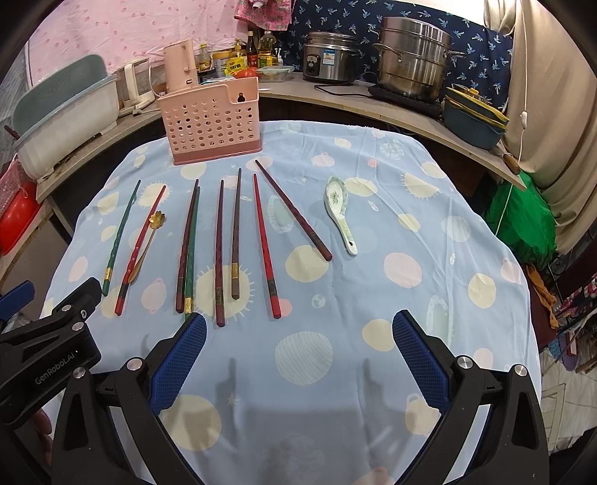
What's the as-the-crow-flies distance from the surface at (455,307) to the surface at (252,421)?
0.227 m.
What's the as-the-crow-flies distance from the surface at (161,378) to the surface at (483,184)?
0.900 m.
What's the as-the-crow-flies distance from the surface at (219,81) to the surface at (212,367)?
1.059 m.
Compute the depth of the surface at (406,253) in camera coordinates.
0.253 m.
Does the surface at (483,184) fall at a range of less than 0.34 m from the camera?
No.
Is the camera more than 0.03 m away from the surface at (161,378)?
Yes.
